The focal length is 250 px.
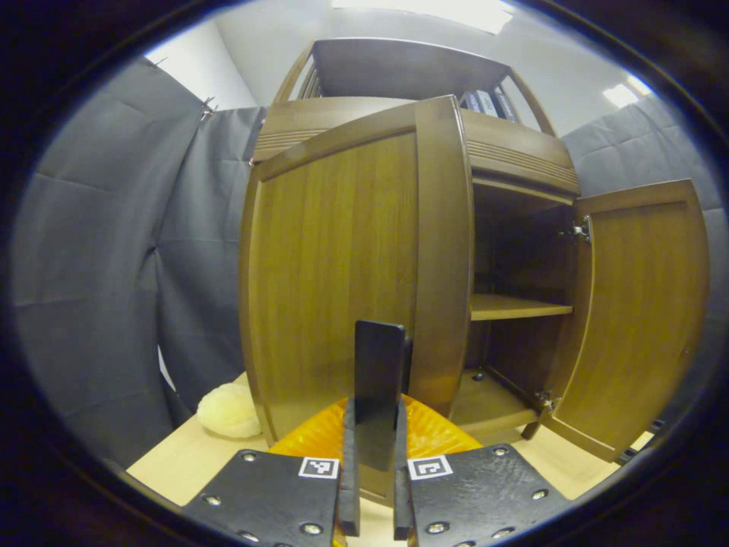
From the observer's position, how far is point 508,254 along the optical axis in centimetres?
57.6

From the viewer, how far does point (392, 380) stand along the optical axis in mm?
108

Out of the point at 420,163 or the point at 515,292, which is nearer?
the point at 420,163

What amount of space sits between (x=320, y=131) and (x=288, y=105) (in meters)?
0.099

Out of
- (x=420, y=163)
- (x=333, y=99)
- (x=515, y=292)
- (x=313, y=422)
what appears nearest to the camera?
(x=313, y=422)

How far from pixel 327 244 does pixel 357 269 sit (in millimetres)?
35

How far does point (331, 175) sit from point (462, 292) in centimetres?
14.5

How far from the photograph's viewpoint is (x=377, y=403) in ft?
0.357

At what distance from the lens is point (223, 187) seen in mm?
805

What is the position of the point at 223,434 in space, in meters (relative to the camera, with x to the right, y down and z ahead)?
(-0.303, 0.386, 0.341)

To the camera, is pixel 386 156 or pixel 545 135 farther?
pixel 545 135

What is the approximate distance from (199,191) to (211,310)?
544 millimetres

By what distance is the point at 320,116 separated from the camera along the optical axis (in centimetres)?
29.0

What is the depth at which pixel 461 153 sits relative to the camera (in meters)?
0.131

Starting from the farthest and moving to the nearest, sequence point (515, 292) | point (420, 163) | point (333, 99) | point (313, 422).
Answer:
point (515, 292) → point (333, 99) → point (420, 163) → point (313, 422)

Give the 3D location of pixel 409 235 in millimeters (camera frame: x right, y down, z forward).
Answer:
(30, -29, 159)

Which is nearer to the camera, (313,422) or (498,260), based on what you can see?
(313,422)

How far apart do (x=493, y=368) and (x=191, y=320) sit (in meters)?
1.058

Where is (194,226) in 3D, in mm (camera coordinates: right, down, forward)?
(-657, -204, 754)

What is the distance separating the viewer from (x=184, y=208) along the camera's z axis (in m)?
0.740

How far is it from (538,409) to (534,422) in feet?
0.118

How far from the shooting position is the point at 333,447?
0.079m

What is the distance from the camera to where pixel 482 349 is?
66.5 centimetres
